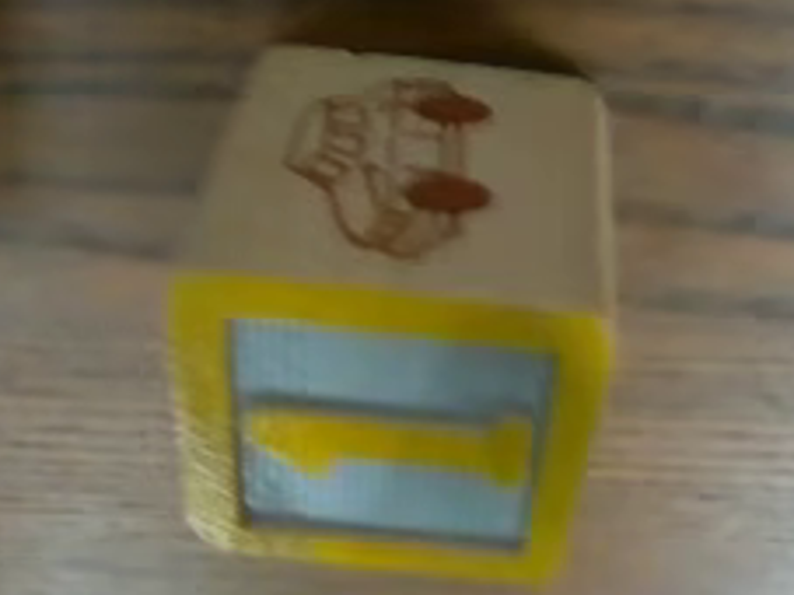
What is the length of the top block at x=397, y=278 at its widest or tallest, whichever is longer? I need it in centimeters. 4.1 centimetres
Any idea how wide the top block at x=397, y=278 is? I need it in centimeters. 2.9 centimetres
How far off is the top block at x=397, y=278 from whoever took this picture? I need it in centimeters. 7.6 centimetres
